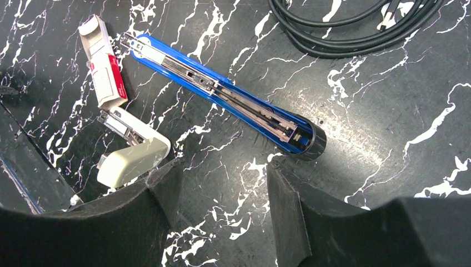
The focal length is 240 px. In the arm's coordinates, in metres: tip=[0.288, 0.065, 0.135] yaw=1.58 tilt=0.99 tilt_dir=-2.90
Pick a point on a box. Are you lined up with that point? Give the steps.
Box: pixel (110, 91)
Spot straight below the gripper: (264, 159)
Offset right in the picture ≈ -0.195 m
Offset up in the picture ≈ 0.089 m
Picture right, in the arm's axes = (cos(yaw), sin(yaw)) = (cos(1.58), sin(1.58)) = (-0.009, 1.000)
Picture up, in the arm's axes = (-sin(yaw), cos(yaw)) = (-1.000, -0.009)
Move = offset right * picture right + offset up * picture up = -0.195 * (-0.009, 1.000) + 0.089 * (-1.000, -0.009) = (-0.087, -0.196) m
Goal = tip + move = (0.288, 0.065) + (-0.087, -0.196) = (0.201, -0.131) m
Distance to move = sqrt((-0.087)^2 + (-0.196)^2) = 0.214 m
Lined up (within 0.02 m)? 0.214 >= 0.02, so no
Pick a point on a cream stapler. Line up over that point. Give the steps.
Cream stapler: pixel (121, 165)
Spot straight below the gripper: (264, 159)
Offset right in the picture ≈ -0.093 m
Offset up in the picture ≈ -0.002 m
Picture right, in the arm's axes = (cos(yaw), sin(yaw)) = (cos(1.58), sin(1.58)) = (-0.009, 1.000)
Picture up, in the arm's axes = (-sin(yaw), cos(yaw)) = (-1.000, -0.009)
Move = offset right * picture right + offset up * picture up = -0.093 * (-0.009, 1.000) + (-0.002) * (-1.000, -0.009) = (0.003, -0.093) m
Goal = tip + move = (0.288, 0.065) + (0.003, -0.093) = (0.291, -0.028) m
Distance to move = sqrt(0.003^2 + (-0.093)^2) = 0.093 m
Lined up to begin with (within 0.02 m)? 0.093 >= 0.02, so no
